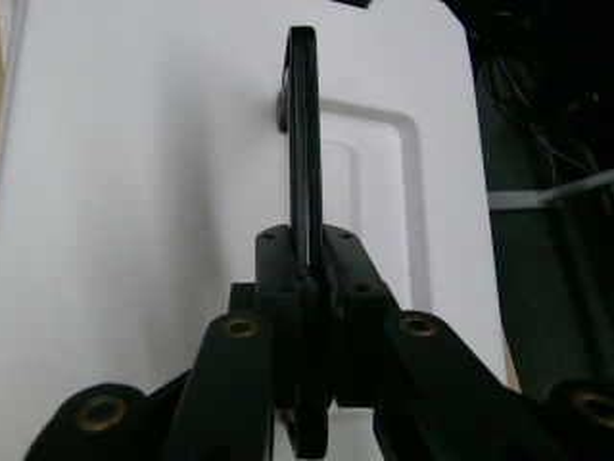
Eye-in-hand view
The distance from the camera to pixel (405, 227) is 0.241 m.
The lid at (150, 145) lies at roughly 0.181 m from the camera.
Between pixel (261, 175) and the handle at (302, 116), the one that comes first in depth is the handle at (302, 116).
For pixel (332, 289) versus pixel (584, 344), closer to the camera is pixel (332, 289).
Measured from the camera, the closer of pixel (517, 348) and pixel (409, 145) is pixel (409, 145).
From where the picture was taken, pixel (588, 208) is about 1.846 m away.
